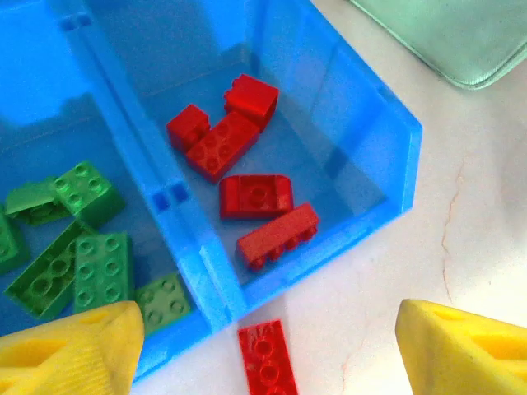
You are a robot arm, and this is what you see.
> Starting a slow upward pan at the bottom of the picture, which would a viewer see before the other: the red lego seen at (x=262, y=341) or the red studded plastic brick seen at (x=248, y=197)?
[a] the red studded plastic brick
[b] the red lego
[b] the red lego
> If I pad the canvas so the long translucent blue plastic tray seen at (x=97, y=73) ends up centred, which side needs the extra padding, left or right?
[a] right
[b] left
[b] left
